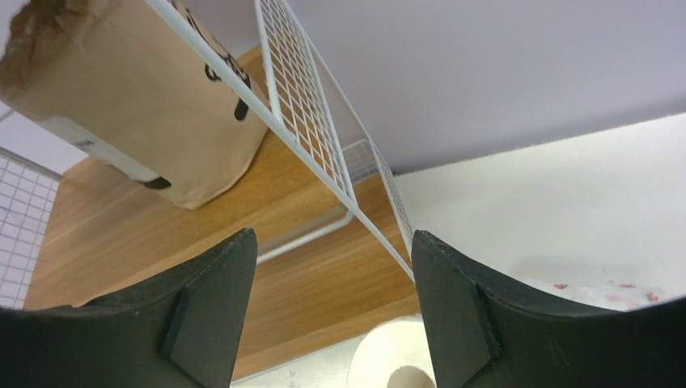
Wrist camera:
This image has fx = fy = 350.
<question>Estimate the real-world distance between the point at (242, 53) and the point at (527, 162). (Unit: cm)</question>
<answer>33.8 cm</answer>
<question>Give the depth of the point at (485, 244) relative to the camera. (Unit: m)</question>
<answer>0.393 m</answer>
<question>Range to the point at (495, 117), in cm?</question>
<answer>39.0 cm</answer>
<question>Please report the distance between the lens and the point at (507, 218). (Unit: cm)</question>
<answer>39.5 cm</answer>
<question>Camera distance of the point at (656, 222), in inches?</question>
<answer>13.2 in</answer>
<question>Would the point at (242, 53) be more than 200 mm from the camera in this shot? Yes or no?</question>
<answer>yes</answer>
